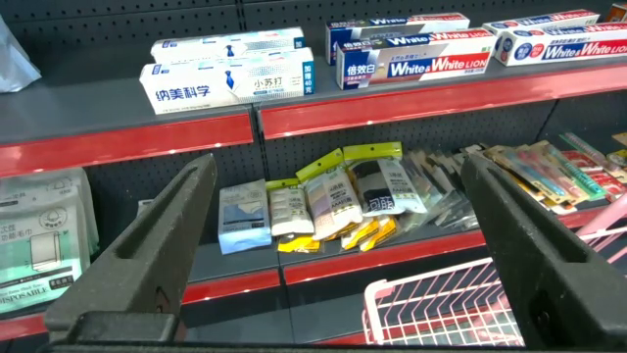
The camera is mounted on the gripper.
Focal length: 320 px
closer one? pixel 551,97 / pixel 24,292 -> pixel 551,97
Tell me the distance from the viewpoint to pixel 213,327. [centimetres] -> 100.3
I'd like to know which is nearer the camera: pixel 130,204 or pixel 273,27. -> pixel 273,27
